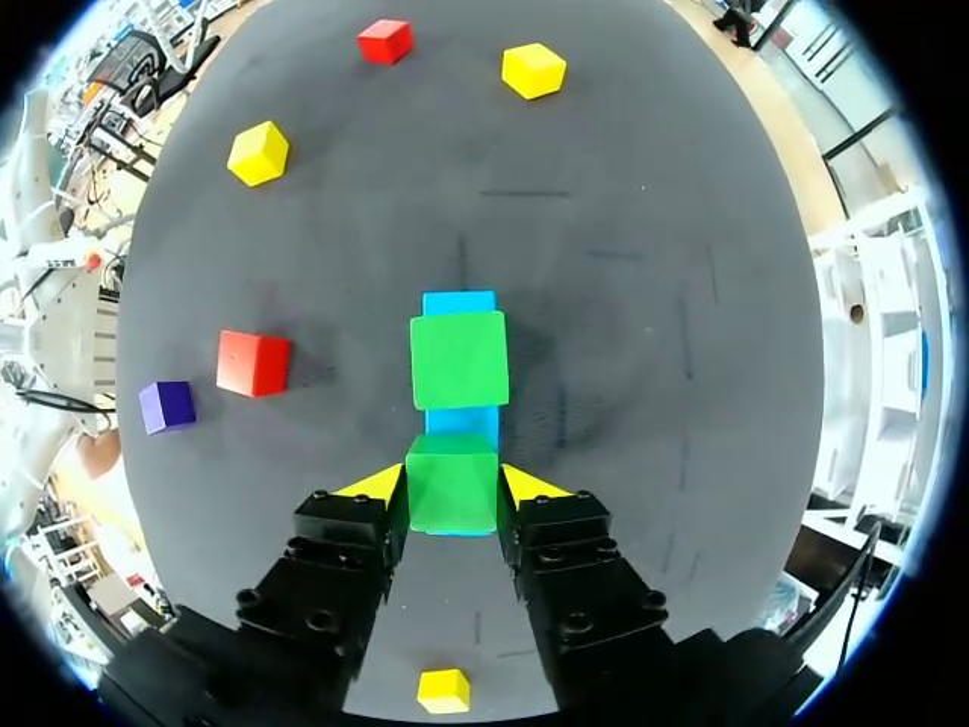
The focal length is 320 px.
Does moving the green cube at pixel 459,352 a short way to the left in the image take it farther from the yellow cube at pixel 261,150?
No.

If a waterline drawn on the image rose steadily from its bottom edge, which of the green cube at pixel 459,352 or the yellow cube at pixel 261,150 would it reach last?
The yellow cube.

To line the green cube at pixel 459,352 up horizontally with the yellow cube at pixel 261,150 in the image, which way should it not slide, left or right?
Right.

